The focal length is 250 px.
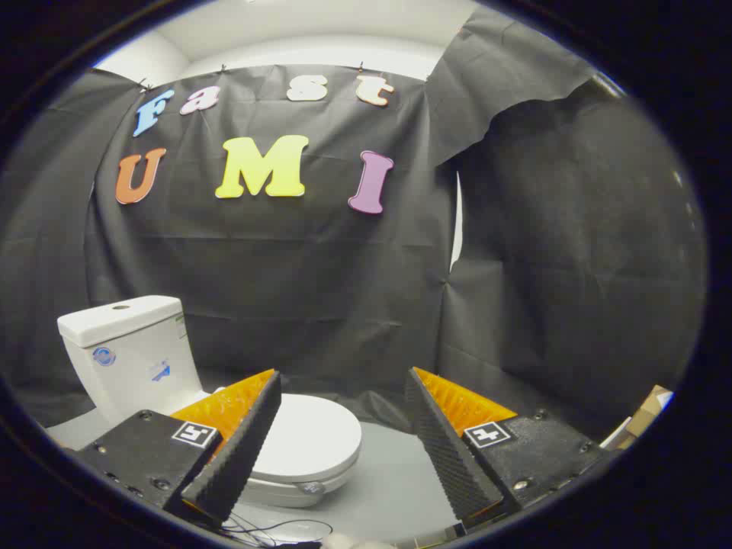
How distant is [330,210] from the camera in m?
1.030

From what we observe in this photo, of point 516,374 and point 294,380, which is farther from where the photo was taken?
point 294,380

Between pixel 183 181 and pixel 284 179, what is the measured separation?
50.7 centimetres

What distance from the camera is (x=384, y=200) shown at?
1.069 meters

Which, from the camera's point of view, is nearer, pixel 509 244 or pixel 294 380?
pixel 509 244

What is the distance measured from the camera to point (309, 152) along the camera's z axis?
0.939 meters

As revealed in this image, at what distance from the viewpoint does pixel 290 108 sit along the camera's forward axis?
85.9 cm

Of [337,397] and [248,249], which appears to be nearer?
[248,249]

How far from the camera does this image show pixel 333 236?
1.061 meters

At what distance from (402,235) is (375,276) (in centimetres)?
24.4

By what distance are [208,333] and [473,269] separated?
1.263 meters

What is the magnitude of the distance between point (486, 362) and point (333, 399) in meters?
0.848

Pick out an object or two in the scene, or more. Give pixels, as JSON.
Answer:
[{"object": "pale grey floor", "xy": [394, 480]}, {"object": "white toilet", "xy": [303, 457]}, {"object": "small square black-and-white marker", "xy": [194, 434]}, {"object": "cistern", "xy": [131, 358]}]

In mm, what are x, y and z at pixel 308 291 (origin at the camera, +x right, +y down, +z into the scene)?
(-260, 89, 1093)

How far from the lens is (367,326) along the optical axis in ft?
3.820

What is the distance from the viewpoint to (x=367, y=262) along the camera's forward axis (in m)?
1.114

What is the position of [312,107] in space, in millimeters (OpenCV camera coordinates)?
(-234, -916, 884)

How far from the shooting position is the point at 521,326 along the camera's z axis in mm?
606
